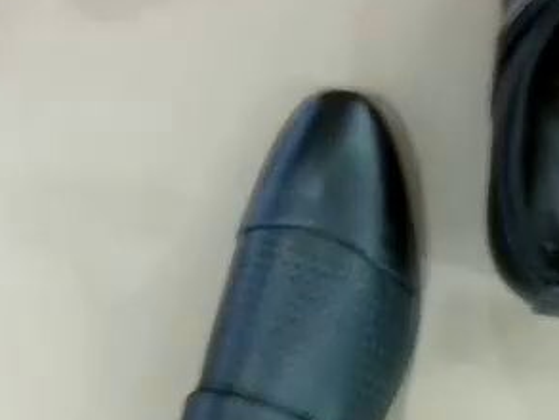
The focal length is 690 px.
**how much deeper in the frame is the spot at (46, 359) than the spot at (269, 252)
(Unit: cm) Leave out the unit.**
10.0

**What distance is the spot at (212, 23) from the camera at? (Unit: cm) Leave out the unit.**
35.2

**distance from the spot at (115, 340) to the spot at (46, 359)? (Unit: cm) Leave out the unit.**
5.4

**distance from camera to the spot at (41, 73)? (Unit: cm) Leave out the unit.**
38.7

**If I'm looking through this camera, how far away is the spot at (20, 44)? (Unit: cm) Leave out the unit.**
39.2

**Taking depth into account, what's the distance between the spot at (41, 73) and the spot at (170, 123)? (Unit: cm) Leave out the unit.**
9.4

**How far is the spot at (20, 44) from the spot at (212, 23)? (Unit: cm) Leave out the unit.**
12.8

